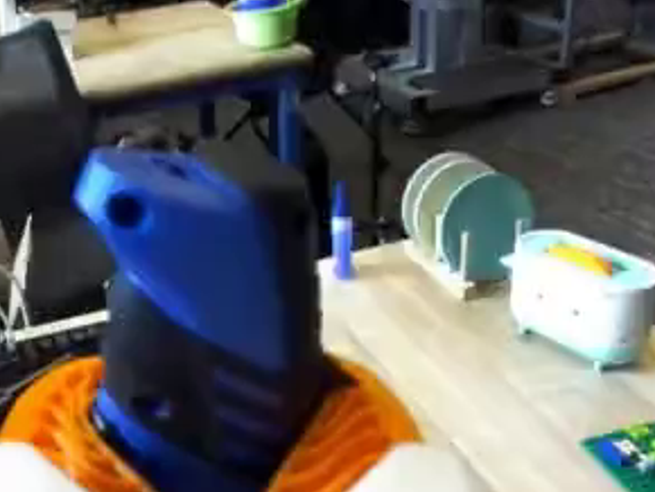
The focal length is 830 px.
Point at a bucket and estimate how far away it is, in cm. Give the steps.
Pixel: (265, 25)
Edge pixels: (236, 30), (297, 14)
Size in pixels = sqrt((297 - 236)^2 + (30 - 14)^2) = 63 px
Physical size ≈ 16.8 cm
Distance = focal length * physical size / size in pixels = 830 * 16.8 / 63 = 221.3 cm
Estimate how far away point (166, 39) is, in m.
2.448
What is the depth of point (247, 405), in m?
0.145
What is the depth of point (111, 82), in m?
2.111
